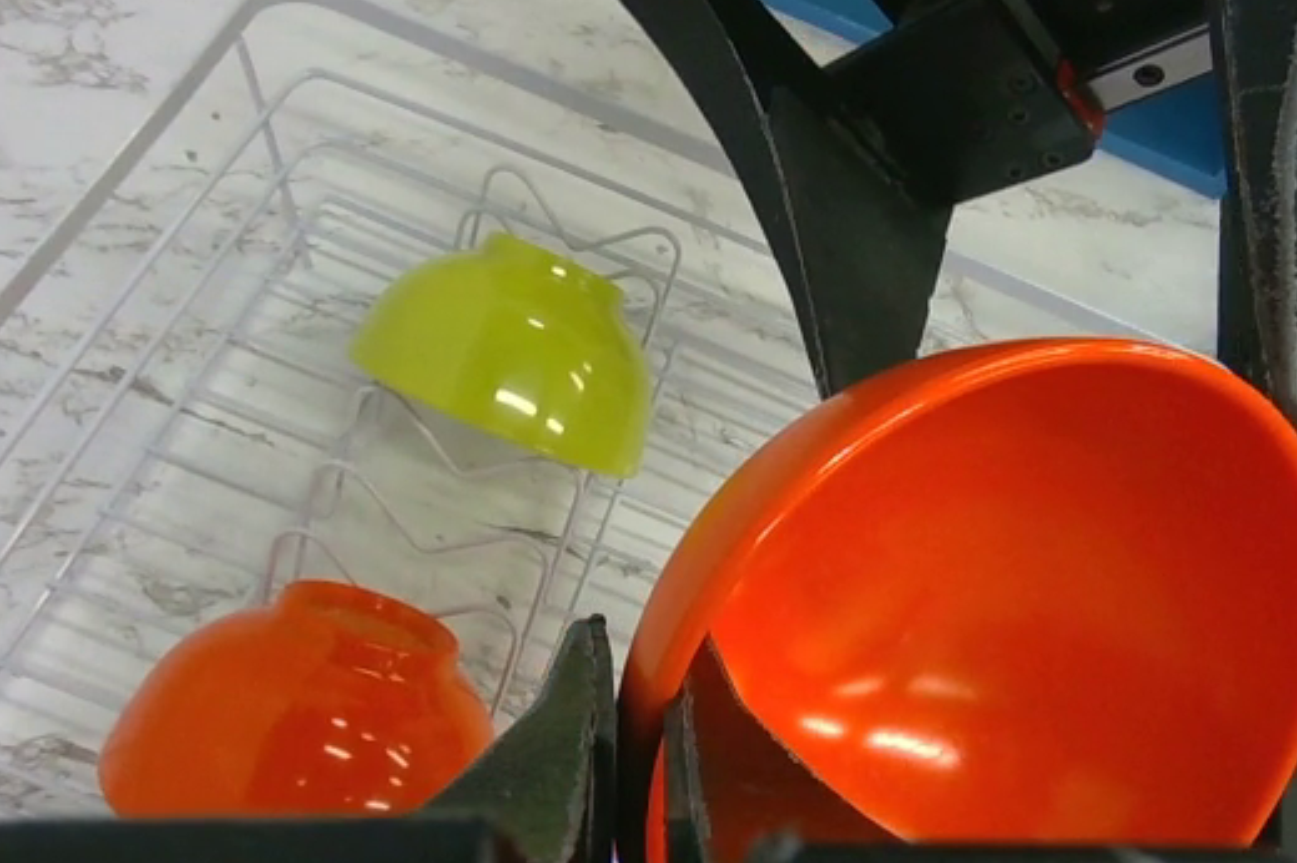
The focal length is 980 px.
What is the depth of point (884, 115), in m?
0.226
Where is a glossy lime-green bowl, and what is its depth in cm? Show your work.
Position in the image: (502, 332)
Edge pixels: (390, 286), (649, 397)
Apparent span = sqrt((649 - 390)^2 + (397 - 286)^2) = 282 px
Real span ≈ 9.5 cm
Distance = focal length * real span / apparent span = 980 * 9.5 / 282 = 33.0 cm
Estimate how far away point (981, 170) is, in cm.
23.0
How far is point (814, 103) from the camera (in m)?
0.215
